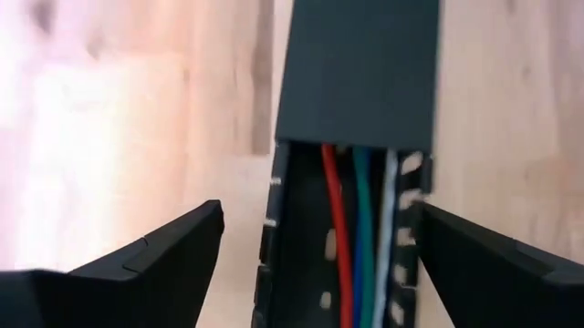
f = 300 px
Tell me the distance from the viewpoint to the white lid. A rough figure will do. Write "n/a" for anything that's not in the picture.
n/a
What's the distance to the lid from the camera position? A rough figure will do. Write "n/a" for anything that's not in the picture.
95 millimeters
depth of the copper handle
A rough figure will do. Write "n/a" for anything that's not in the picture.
n/a
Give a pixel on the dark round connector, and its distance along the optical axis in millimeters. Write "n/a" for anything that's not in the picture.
n/a
